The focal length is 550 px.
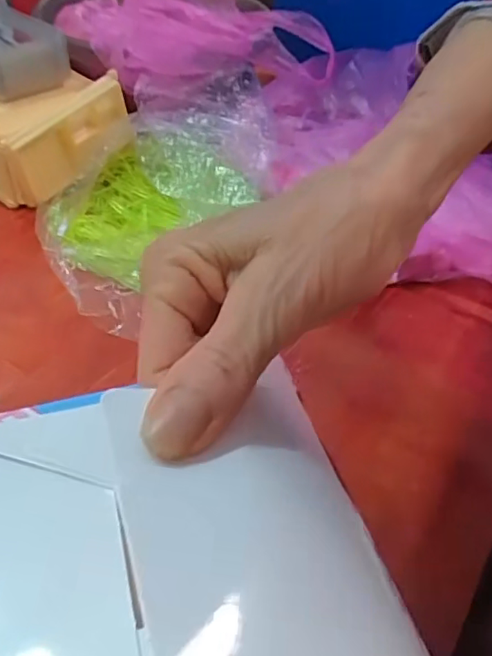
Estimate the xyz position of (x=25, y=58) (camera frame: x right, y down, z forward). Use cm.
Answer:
(-21.8, -26.8, 52.3)

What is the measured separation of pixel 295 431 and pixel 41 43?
20.69 inches

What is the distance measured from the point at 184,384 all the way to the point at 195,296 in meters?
0.03

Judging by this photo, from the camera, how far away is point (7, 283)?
46.0 centimetres

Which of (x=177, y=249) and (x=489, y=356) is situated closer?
(x=177, y=249)

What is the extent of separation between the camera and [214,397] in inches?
5.66

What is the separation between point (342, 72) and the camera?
63.3 centimetres

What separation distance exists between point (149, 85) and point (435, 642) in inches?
19.90

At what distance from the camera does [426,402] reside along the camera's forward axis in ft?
1.33

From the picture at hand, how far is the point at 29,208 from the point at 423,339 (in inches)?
15.26

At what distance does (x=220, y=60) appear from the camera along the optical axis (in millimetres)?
558

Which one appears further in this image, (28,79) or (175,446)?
(28,79)

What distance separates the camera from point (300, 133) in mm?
561

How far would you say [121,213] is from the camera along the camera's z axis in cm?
51.8

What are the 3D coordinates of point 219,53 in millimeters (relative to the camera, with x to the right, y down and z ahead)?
(-28, -288, 558)

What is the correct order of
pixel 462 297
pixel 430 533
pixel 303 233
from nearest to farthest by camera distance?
pixel 303 233 < pixel 430 533 < pixel 462 297

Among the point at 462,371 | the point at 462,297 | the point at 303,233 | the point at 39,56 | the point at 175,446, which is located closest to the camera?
the point at 175,446

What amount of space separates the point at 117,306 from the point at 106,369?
0.05m

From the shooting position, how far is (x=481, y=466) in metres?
0.36

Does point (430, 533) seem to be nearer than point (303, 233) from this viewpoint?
No

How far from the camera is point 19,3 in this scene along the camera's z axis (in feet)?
2.86

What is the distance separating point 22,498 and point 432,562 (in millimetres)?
240

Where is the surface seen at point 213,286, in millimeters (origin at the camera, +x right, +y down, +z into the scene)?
(-10, -13, 168)
